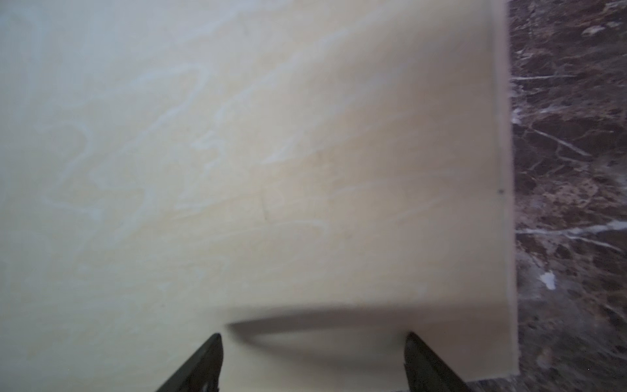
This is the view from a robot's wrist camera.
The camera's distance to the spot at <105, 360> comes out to 0.115 meters.
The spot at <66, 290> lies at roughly 0.099 meters from the camera.
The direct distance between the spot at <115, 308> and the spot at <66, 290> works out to 0.022 meters.
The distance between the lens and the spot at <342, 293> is 0.096 meters.
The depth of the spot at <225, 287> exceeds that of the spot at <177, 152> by 0.024 meters.
